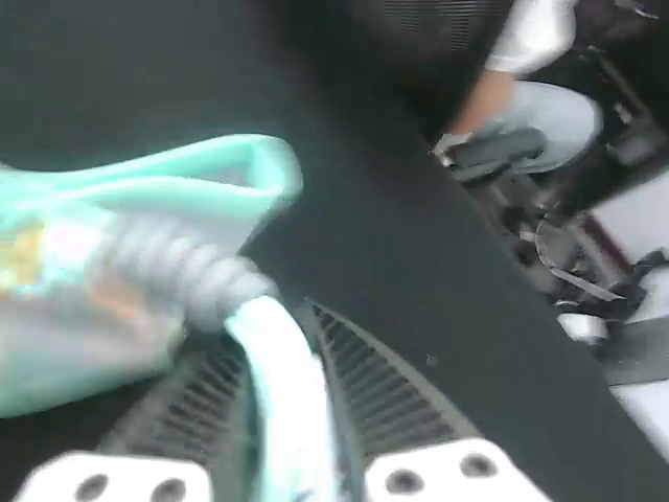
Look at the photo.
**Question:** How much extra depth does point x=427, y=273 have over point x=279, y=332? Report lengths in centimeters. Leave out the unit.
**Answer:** 34.9

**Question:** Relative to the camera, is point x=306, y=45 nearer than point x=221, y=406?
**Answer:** No.

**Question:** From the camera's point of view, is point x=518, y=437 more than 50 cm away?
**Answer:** No.

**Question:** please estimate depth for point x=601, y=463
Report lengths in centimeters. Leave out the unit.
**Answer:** 46.2

